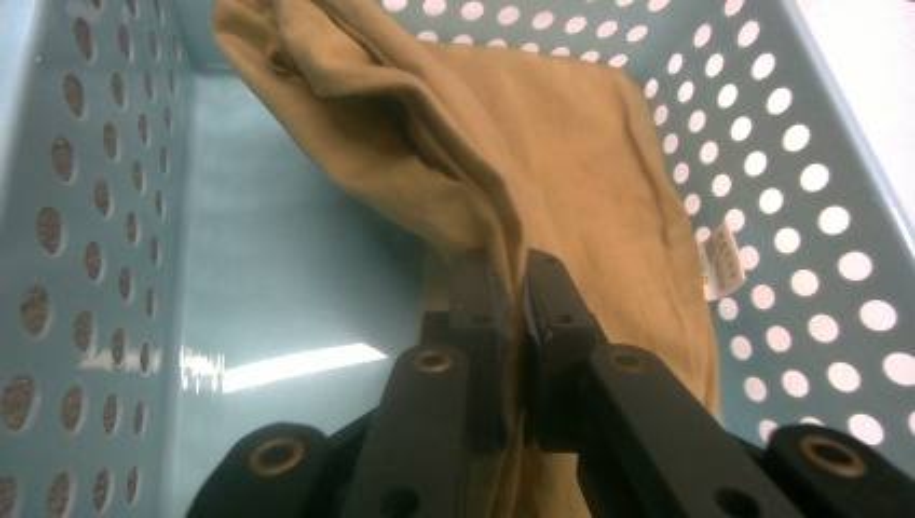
**Question:** Can you work out the 3D position of the small white label relative to the camera? Please use x right, y down, z forward and give the numbers in centimeters.
**Answer:** (10.2, 0.3, 18.0)

